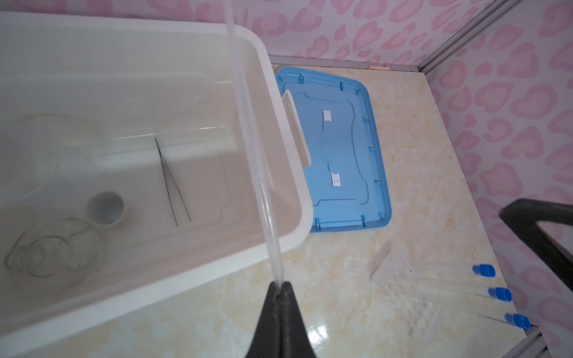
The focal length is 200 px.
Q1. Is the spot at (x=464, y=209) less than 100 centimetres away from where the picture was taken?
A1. yes

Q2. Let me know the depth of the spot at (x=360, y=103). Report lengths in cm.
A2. It's about 49.9 centimetres away.

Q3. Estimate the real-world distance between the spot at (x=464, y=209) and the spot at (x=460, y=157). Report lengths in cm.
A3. I'd say 17.5 centimetres.

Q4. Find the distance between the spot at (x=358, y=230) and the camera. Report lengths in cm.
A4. The depth is 41.3 centimetres.

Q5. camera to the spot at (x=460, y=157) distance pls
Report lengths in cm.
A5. 61.4 centimetres from the camera.

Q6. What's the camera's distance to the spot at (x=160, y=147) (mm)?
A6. Around 330 millimetres.

